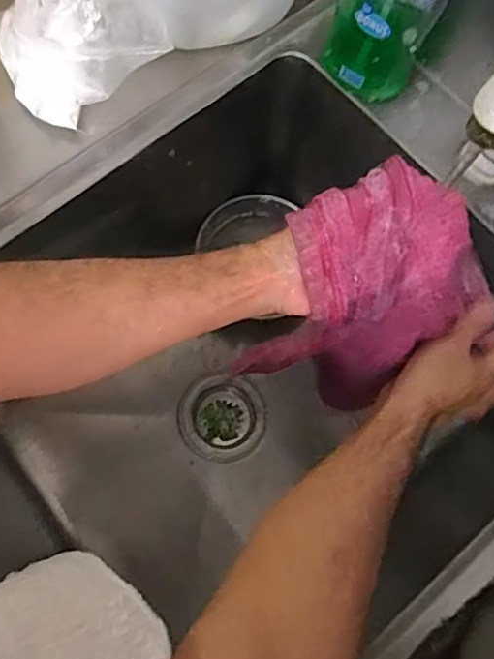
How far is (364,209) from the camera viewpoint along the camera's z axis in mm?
399

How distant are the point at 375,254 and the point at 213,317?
126 millimetres

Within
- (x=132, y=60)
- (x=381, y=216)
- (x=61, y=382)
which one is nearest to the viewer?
(x=61, y=382)

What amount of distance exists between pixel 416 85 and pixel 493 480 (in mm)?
422

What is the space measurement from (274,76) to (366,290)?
0.279 metres

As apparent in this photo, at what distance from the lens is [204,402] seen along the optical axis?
2.645ft

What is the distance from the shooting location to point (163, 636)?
0.935 feet

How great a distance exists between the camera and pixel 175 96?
0.545m

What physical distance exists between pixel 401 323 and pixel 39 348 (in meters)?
0.269

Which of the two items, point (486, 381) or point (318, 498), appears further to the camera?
point (486, 381)

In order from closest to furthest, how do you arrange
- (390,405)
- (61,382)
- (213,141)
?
(61,382) < (390,405) < (213,141)

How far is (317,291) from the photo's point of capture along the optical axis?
41.3 cm

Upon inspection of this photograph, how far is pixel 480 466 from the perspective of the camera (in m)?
0.674

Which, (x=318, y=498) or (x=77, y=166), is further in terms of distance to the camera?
(x=77, y=166)

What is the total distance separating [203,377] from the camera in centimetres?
79.1

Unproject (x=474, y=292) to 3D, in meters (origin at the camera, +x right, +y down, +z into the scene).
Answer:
(0.184, -0.031, 0.490)

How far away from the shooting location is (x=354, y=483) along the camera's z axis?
39.6cm

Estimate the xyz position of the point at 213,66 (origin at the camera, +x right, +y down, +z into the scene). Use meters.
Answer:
(-0.033, -0.259, 0.557)

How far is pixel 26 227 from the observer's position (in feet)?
1.663

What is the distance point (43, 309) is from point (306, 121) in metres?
0.444

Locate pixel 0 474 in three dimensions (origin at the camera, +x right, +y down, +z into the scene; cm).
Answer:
(-30.4, 17.8, 70.1)

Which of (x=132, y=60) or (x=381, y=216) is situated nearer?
(x=381, y=216)

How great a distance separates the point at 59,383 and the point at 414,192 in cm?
27.3
